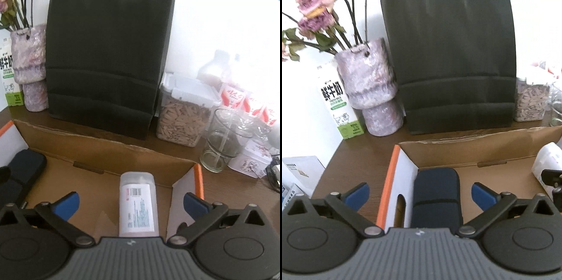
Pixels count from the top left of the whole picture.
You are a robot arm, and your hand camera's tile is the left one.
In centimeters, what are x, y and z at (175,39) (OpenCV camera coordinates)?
(8.2, -23.0, 30.6)

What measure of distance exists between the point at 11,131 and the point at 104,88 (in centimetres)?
19.9

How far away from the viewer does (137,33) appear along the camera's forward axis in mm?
221

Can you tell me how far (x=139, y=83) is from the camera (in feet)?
0.897

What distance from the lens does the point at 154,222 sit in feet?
0.490

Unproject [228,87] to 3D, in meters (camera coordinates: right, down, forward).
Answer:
(0.189, -0.116, 0.291)

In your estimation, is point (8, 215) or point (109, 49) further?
point (109, 49)

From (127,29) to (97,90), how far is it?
13.6 centimetres

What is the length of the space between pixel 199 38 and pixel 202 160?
272mm

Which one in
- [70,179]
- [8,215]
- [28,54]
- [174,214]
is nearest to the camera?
[8,215]

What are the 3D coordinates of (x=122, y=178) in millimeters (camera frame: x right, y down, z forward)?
(-21, 46, 184)

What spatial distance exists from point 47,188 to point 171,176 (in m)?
0.201

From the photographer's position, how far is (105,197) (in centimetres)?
22.7

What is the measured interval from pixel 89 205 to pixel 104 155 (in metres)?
0.079

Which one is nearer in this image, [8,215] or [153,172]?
[8,215]

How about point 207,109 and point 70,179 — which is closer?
point 70,179

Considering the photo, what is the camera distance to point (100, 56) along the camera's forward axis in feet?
0.862

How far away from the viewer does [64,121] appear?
364mm

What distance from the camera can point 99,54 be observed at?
10.26 inches

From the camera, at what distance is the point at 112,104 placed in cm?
31.6

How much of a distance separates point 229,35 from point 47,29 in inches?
15.35

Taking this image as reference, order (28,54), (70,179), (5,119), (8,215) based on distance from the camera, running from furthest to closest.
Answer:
(5,119), (28,54), (70,179), (8,215)

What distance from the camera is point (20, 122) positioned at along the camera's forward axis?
23.0cm
